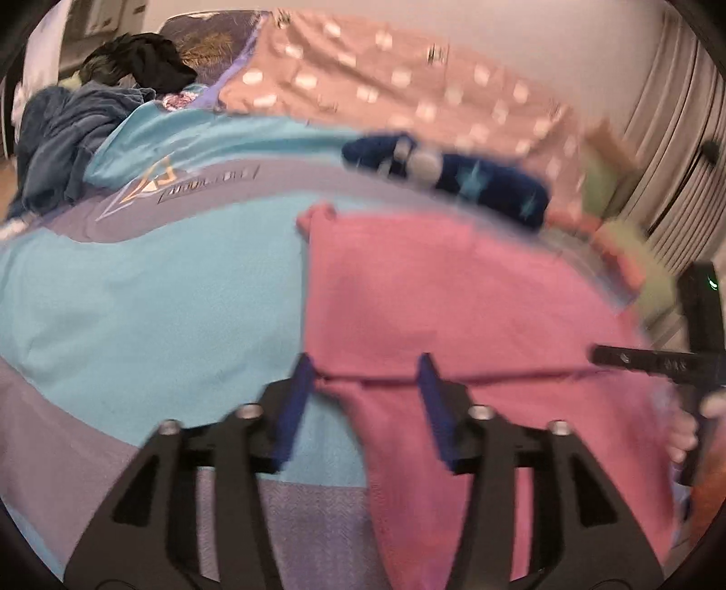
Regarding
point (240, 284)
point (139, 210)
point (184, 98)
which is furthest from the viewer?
point (184, 98)

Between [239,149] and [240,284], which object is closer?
[240,284]

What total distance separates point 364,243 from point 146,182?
44.3 cm

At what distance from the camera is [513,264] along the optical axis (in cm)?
28.3

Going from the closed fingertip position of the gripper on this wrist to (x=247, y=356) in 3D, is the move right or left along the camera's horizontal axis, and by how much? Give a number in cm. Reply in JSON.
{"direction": "left", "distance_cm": 6.6}

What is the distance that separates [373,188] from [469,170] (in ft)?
0.554

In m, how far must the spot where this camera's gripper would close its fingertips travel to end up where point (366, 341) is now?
0.027

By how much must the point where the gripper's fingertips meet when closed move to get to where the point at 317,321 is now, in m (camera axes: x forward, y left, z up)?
(0.028, 0.026, 0.016)

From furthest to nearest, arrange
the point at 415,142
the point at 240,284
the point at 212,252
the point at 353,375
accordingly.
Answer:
1. the point at 415,142
2. the point at 212,252
3. the point at 240,284
4. the point at 353,375

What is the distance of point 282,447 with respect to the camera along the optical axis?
6.8 centimetres

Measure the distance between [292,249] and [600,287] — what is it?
0.496 m

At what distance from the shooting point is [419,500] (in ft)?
0.334

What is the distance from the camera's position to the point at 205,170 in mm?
362

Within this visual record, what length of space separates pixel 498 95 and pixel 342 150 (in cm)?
84.9

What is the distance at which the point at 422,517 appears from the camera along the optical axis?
0.096 metres

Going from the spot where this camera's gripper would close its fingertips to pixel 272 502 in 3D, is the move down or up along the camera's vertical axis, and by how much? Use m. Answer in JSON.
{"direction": "down", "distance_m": 0.063}

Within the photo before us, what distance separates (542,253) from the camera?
0.345 metres

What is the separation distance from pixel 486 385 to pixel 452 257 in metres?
0.124

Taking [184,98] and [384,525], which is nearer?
[384,525]

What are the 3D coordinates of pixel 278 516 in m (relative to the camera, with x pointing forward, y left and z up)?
(0.090, 0.038, -0.103)

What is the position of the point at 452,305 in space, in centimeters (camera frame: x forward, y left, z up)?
(19.9, -6.6, -1.3)

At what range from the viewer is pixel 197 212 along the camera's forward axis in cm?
27.8

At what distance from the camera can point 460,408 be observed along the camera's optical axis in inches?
3.11

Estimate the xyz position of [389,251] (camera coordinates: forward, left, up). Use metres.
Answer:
(0.215, -0.021, 0.028)

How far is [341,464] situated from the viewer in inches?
4.51

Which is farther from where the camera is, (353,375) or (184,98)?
(184,98)
